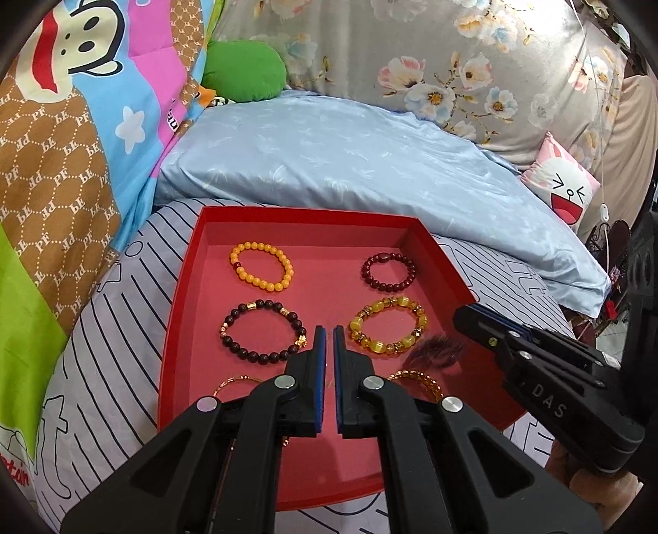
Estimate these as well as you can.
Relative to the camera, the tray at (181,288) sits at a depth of 157 millimetres.
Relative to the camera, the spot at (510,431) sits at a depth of 154 millimetres.
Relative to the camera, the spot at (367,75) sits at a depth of 792 millimetres.
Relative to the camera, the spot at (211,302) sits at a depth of 203 millimetres.
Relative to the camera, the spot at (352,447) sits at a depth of 142 millimetres.
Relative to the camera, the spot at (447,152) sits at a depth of 703 millimetres.
